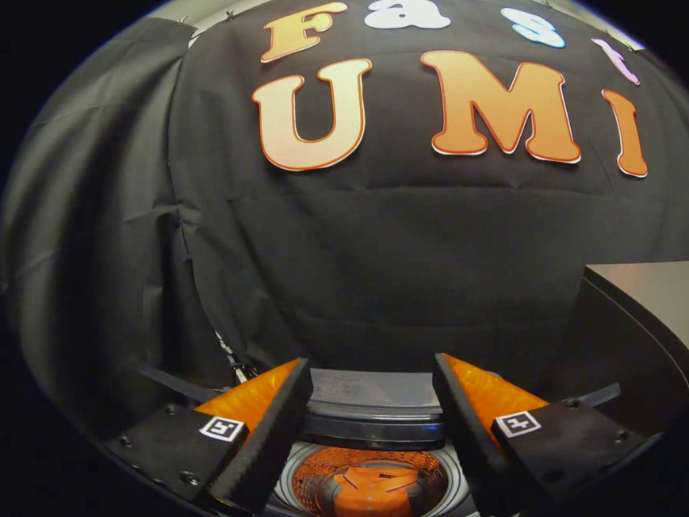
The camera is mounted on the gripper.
Estimate the distance between the camera and the spot at [260, 262]. Tell me briefly.
Answer: 28 in, roughly.
Quick check: how far is the spot at [394, 169] from the spot at [166, 316]? Tell me briefly.
Answer: ~28 in
Can you estimate how far the spot at [245, 92] is from the spot at [569, 247]? Answer in a sentence.
Answer: My estimate is 38 in.
So which is further, the spot at [569, 247] or the spot at [305, 334]? Answer in a sentence.
Answer: That would be the spot at [305, 334].
the depth at the spot at [418, 250]? Tell me briefly.
Answer: Looks like 22 in.
Next, the distance between the spot at [260, 262] and the spot at [305, 334]. Answer in a sentence.
Answer: It's about 11 in.
Quick one: depth of the spot at [166, 316]? Answer in a sentence.
Answer: It's roughly 21 in from the lens.
What's the depth of the spot at [394, 169] in this frame? Tell me briefly.
Answer: Somewhere near 20 in.
